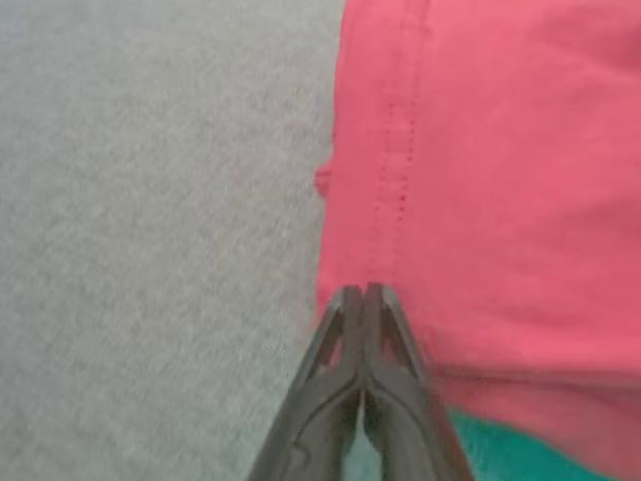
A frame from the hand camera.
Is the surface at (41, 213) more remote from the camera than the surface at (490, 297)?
Yep
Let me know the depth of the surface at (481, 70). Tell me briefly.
The camera is 0.116 metres from the surface at (481, 70).
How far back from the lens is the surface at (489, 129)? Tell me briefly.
Approximately 0.109 metres.
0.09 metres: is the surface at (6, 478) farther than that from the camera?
Yep
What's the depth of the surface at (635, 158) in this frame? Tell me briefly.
Approximately 0.096 metres.
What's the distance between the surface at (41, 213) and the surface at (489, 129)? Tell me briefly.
It's about 0.129 metres.
